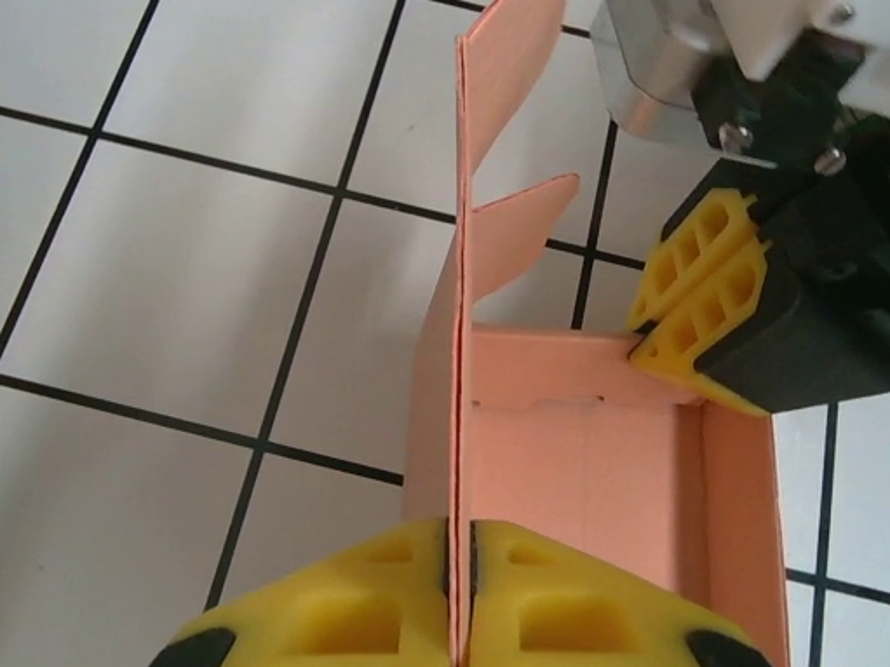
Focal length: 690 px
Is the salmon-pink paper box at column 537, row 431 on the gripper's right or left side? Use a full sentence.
Measured against the claw, the salmon-pink paper box at column 537, row 431 lies right.
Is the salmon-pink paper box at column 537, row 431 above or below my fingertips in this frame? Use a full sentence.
The salmon-pink paper box at column 537, row 431 appears above the fingertips in the frame.
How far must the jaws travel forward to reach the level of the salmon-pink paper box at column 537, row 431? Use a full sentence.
Along where the gripper points, the separation between its tips and the salmon-pink paper box at column 537, row 431 is 12.9 cm.
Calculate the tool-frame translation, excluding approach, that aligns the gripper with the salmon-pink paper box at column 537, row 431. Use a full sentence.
The in-plane displacement from the gripper axis to the salmon-pink paper box at column 537, row 431 amounts to 2.8 cm right and 7.6 cm down.
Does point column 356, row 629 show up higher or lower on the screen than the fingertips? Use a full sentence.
Point column 356, row 629 is lower in the shot.
